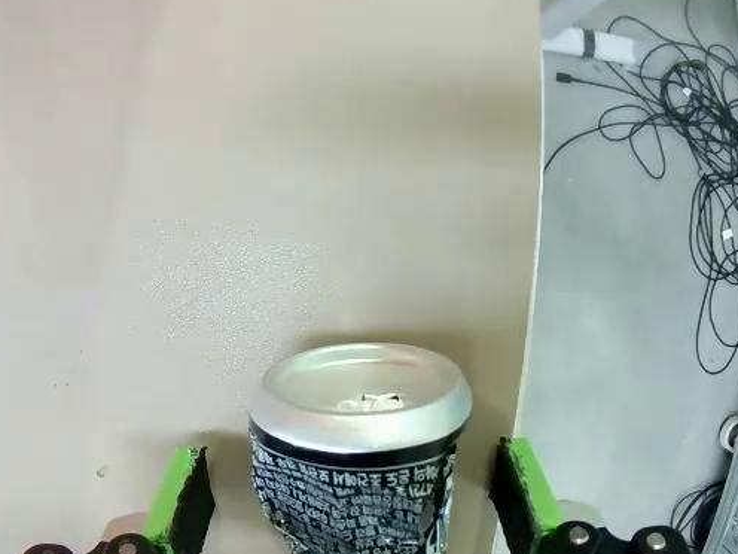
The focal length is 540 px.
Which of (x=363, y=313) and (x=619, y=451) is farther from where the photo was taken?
(x=619, y=451)

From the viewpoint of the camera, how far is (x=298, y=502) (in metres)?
0.110

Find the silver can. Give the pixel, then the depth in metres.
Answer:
[357,493], 0.101 metres

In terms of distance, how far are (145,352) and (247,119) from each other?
0.244 feet

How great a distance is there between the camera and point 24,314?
0.482ft

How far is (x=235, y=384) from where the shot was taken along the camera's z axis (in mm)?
151

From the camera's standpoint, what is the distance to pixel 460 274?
0.147 m

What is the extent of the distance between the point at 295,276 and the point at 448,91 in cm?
6.7

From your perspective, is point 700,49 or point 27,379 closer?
point 27,379

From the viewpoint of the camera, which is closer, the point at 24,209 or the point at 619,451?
the point at 24,209

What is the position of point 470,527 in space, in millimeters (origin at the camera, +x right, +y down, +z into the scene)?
(34, 80, 157)

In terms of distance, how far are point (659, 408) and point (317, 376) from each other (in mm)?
1158

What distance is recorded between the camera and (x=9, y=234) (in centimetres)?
14.3

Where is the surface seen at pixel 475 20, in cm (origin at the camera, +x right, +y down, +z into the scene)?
(3.1, -7.3, 13.9)

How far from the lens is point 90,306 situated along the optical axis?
0.482ft

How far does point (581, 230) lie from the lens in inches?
39.36

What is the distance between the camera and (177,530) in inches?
4.04

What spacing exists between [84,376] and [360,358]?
9.0cm
